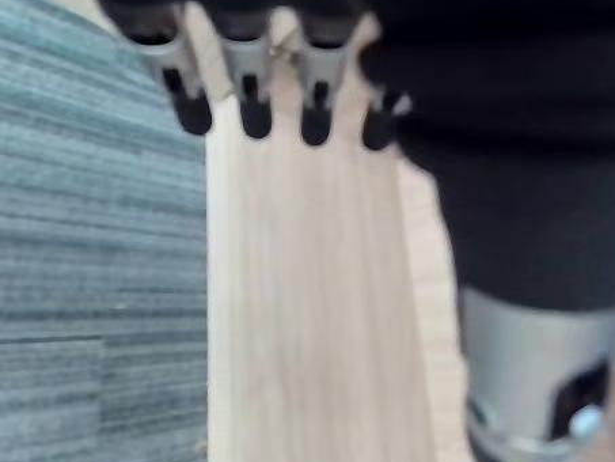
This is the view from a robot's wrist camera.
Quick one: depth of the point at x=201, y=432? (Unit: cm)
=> 48.2 cm
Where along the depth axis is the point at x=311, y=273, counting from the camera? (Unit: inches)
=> 21.9 in
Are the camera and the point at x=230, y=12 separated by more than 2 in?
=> Yes
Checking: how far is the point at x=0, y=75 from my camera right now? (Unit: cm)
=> 43.6 cm
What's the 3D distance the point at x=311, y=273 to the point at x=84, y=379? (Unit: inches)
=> 11.1 in
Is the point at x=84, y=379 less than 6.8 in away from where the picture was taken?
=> No
